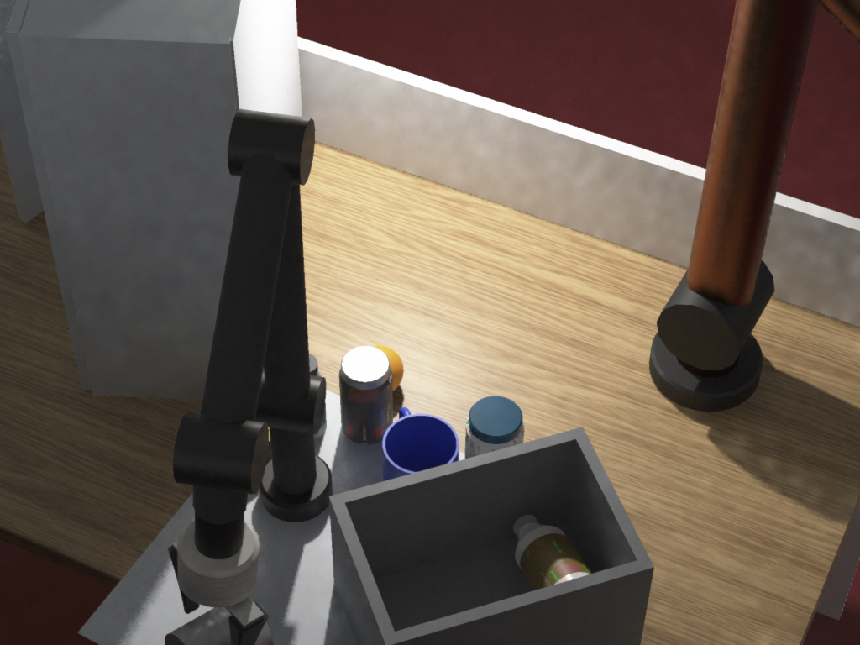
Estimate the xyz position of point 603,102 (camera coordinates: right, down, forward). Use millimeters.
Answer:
(349, -443, 3654)

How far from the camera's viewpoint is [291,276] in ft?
6.188

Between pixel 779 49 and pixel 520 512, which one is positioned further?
pixel 520 512

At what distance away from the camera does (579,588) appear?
6.278 ft

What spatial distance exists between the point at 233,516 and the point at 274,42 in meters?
0.743

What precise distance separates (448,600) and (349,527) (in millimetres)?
200

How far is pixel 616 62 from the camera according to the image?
147.02 inches

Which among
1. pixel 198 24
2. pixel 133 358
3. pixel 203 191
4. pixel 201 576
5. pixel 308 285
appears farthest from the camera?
pixel 308 285

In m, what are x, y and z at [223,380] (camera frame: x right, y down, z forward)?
(-0.188, 0.052, 1.655)

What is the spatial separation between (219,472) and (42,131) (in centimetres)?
53.4

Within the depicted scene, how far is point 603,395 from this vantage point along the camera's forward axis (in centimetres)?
230.8

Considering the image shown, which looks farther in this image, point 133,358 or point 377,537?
point 133,358

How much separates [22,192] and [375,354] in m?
0.597

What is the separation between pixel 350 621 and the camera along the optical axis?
6.777ft

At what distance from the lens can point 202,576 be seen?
1716 mm

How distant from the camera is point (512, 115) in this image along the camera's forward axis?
2.411m

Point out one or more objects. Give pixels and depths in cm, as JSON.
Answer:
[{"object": "jar", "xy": [365, 395], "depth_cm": 217.1}]

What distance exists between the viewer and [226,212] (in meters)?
2.042
